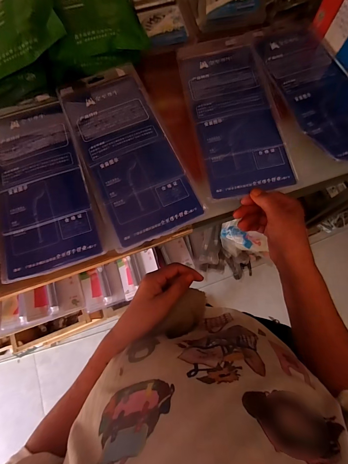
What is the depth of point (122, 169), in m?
0.370
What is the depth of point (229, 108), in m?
0.402
